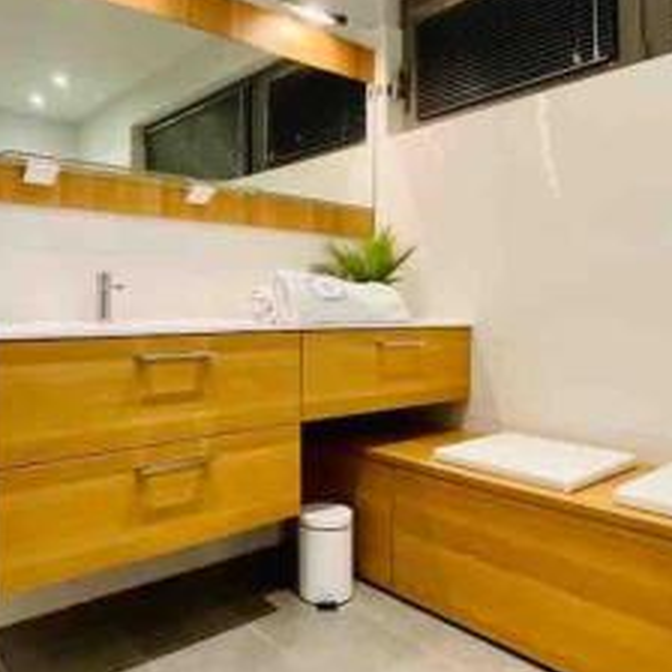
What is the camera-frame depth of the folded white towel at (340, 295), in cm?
186.3
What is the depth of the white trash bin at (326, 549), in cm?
189.8
